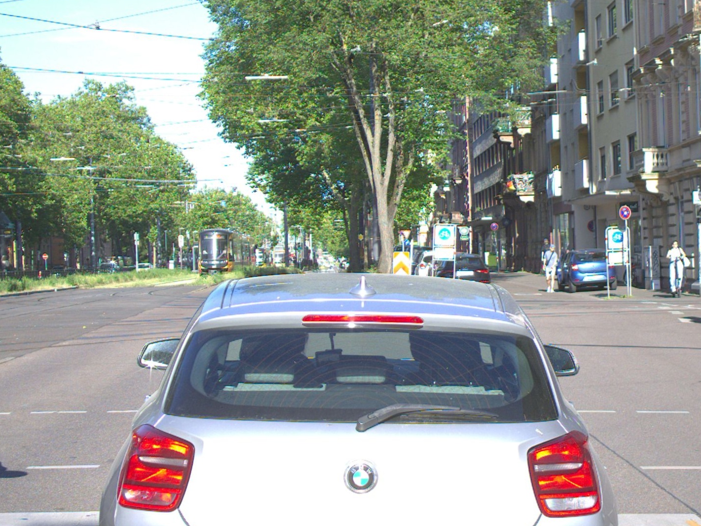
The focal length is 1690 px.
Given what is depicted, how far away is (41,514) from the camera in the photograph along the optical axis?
9724mm

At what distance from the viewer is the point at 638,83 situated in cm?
6522

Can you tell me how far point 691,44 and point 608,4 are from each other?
21.0 metres

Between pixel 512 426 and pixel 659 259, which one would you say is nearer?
pixel 512 426

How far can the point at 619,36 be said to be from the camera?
69.5 meters

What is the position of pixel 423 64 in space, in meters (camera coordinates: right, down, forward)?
(2.84, -7.69, 65.89)

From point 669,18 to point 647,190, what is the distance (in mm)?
6631

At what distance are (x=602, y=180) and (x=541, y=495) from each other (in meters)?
69.3

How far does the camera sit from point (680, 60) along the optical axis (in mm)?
55600

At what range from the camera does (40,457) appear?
1236 cm

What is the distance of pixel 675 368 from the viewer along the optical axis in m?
21.8

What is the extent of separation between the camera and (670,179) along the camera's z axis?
2222 inches

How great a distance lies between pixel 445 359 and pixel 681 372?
1546 centimetres

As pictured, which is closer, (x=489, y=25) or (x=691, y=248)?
(x=691, y=248)

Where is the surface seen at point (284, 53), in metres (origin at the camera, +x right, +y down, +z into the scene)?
(-2.37, -7.56, 61.36)

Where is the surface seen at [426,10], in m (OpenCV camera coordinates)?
(2.85, -9.41, 63.40)

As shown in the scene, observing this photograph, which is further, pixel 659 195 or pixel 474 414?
pixel 659 195

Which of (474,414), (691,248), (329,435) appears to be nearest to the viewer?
(329,435)

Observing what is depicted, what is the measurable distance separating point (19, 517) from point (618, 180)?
2481 inches

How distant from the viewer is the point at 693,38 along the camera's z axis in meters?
54.9

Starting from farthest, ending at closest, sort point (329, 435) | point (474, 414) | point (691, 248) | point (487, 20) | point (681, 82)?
1. point (487, 20)
2. point (681, 82)
3. point (691, 248)
4. point (474, 414)
5. point (329, 435)

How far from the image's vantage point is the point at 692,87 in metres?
55.4

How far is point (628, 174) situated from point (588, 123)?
35.4ft
